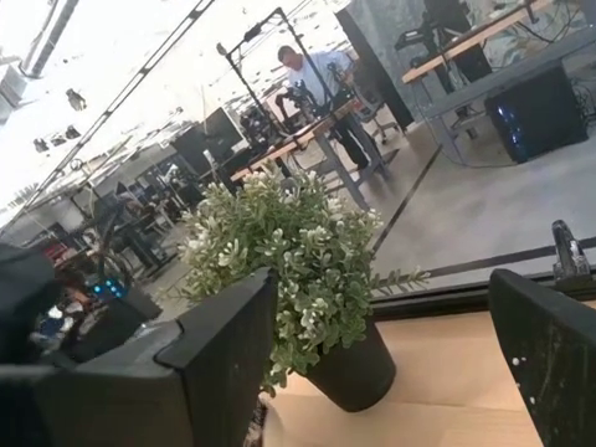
Would you say the potted plant is less than 13 cm from the gripper's fingertips? Return a boolean. -> false
